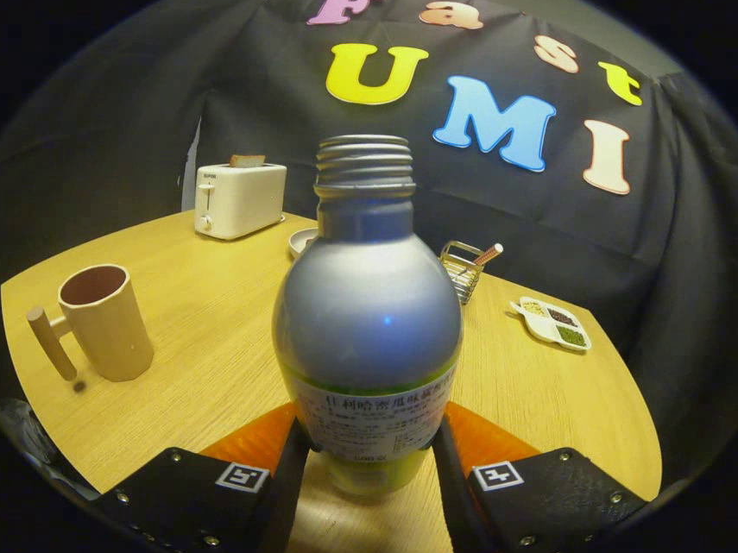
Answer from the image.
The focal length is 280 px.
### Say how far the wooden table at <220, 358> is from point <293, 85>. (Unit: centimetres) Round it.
Approximately 95cm

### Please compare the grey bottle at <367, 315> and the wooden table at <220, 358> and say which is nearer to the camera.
The grey bottle

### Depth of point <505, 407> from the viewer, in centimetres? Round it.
Approximately 26cm

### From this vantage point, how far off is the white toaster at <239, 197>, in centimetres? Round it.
Approximately 53cm

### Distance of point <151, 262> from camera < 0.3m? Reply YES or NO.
NO

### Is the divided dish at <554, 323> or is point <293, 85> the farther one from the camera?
Point <293, 85>

